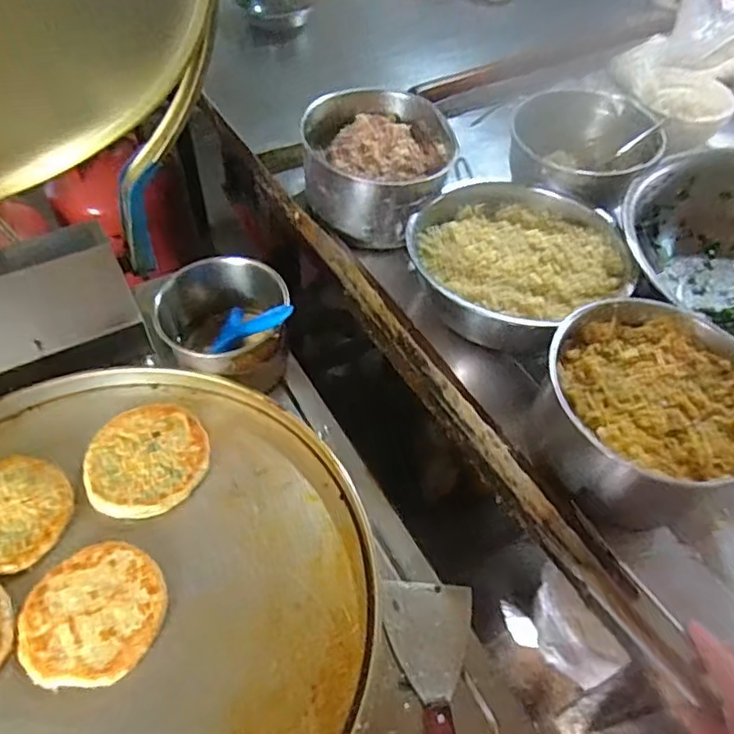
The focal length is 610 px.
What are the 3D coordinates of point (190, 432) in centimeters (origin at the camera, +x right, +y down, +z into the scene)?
(-19.5, 7.2, 67.0)

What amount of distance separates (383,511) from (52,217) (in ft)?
3.489

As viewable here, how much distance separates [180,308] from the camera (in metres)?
0.724

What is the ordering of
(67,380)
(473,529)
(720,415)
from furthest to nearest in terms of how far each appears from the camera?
(473,529), (67,380), (720,415)

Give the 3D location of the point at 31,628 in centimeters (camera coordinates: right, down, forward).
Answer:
(-30.1, 23.5, 54.4)

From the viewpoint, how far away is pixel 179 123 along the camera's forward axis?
62.5 cm

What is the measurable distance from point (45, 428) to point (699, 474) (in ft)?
2.239

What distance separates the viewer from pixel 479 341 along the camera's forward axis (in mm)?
747

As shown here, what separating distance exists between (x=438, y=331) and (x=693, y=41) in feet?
2.602

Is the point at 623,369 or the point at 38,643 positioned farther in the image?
the point at 623,369

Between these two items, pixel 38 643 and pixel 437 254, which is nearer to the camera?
pixel 38 643

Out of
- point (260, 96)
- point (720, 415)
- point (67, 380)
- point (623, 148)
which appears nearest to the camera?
point (720, 415)

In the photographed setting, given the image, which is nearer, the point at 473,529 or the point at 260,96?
the point at 260,96

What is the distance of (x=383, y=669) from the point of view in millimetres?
582

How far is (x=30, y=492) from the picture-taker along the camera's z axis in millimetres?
612

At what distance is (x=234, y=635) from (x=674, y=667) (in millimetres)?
380

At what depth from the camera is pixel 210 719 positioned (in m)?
0.514

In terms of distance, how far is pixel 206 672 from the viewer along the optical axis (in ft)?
1.765

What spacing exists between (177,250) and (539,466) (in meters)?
1.208

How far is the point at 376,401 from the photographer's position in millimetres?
1551

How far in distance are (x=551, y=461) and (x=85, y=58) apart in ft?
2.682

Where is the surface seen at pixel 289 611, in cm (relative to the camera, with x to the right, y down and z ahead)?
(-7.3, 23.1, 57.3)

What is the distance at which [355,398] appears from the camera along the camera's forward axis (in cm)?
156.2
